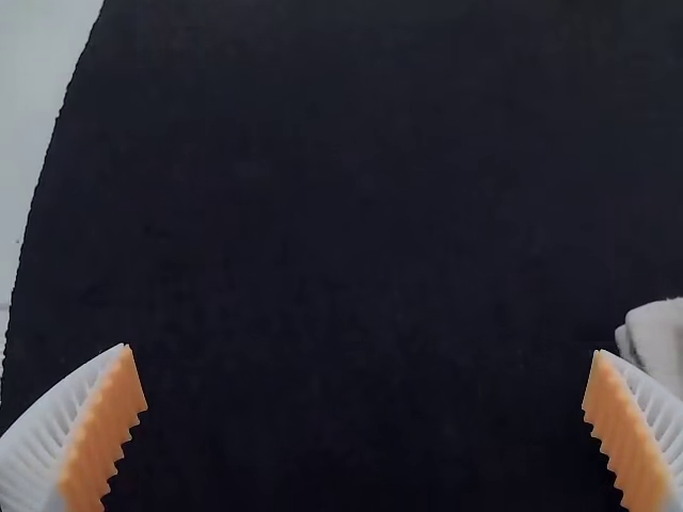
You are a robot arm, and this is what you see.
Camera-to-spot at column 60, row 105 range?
I'd say 317 millimetres.
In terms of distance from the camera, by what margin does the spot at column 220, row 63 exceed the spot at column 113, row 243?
It's 89 millimetres farther away.
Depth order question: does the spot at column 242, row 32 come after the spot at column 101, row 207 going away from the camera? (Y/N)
Y.
